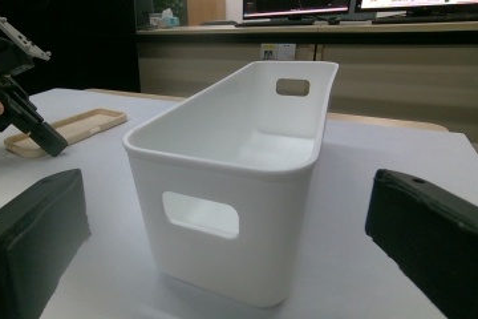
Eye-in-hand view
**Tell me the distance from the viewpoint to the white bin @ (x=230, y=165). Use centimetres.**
12.0 centimetres

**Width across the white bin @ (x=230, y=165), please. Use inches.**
3.5 inches

